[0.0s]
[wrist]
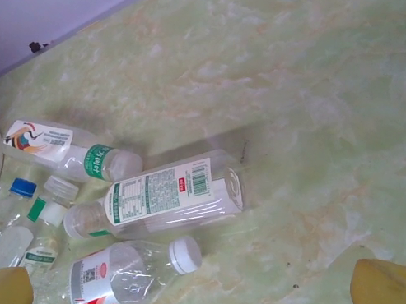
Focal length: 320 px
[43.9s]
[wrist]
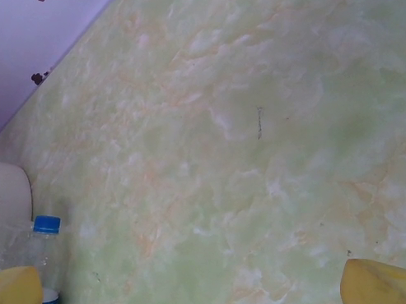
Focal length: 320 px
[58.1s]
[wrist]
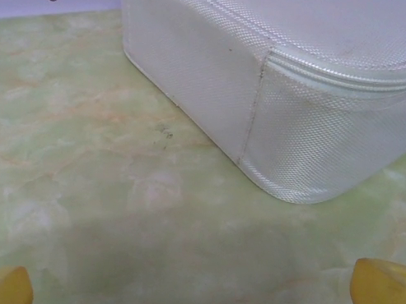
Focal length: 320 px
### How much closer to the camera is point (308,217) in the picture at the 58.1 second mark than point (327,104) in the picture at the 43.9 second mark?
3.9 centimetres.

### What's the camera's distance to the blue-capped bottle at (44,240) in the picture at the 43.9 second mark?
Approx. 40.1 centimetres.

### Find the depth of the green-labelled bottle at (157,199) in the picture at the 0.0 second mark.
Approx. 28.3 centimetres.

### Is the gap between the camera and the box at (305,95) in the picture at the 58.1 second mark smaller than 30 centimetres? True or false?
True.

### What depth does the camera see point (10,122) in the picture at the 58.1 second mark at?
Approx. 23.1 centimetres.

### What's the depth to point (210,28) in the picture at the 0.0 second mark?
Approx. 41.2 centimetres.

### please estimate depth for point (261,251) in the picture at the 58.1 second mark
Approx. 17.8 centimetres.

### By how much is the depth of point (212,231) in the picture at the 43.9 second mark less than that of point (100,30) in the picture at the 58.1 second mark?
6.7 centimetres.

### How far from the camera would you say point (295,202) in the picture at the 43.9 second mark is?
Approx. 23.5 centimetres.

